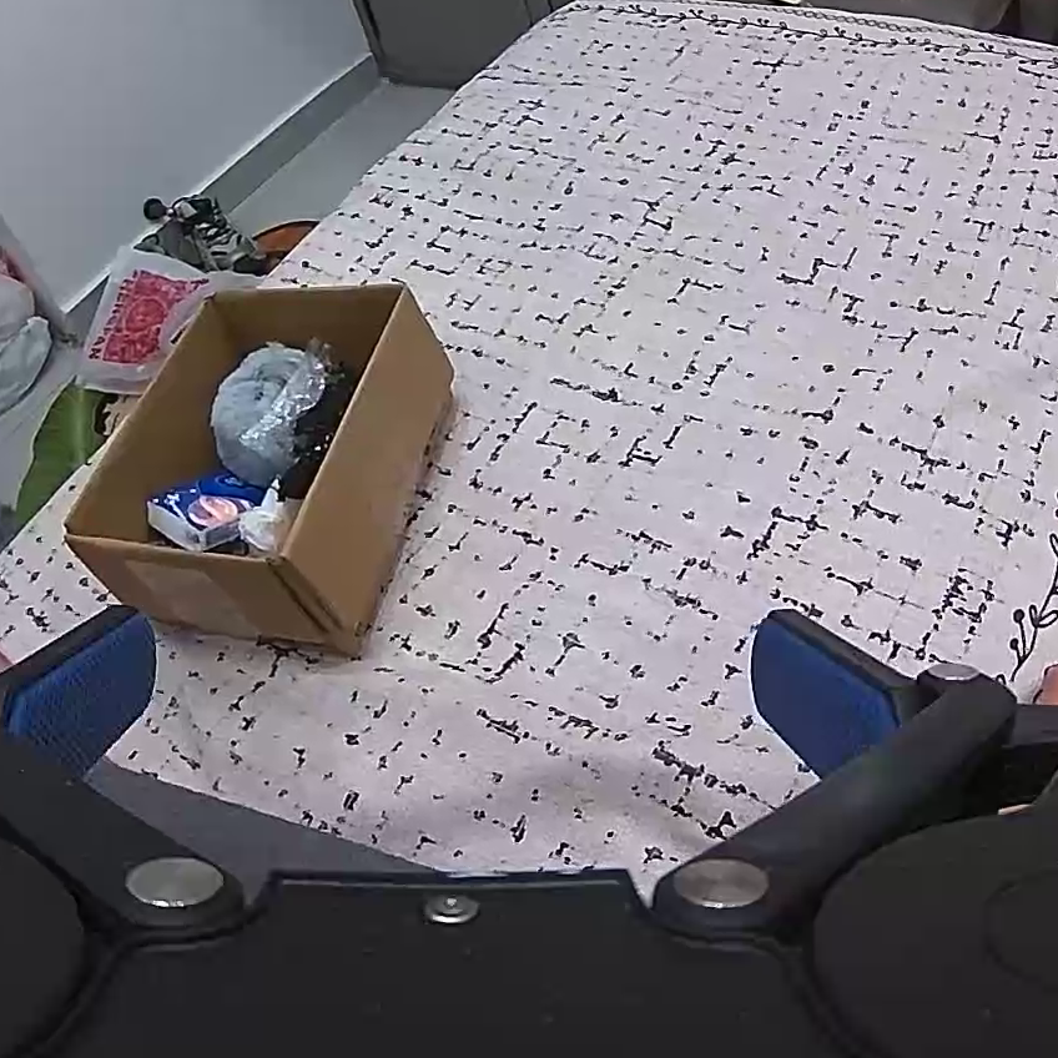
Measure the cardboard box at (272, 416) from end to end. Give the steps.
Real size ≈ 22.0 cm
Endpoints: (202, 629), (316, 287)
Apparent size = √((316 - 202)² + (629 - 287)²) = 360 px
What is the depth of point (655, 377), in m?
0.56
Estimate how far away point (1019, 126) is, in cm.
60.6
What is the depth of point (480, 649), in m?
0.47
